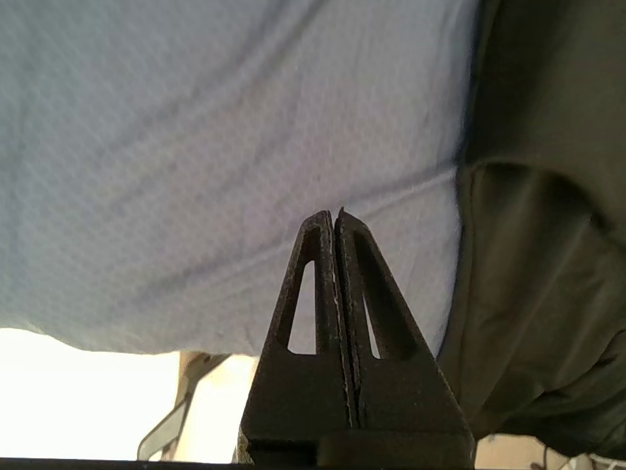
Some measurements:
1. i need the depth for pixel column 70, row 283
It's roughly 23.9 centimetres from the lens.
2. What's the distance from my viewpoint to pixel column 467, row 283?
Estimated at 29.7 centimetres.
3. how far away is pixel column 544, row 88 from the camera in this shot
Pixel column 544, row 88 sits about 24.5 centimetres away.
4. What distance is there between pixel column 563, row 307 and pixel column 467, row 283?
The distance is about 8.7 centimetres.
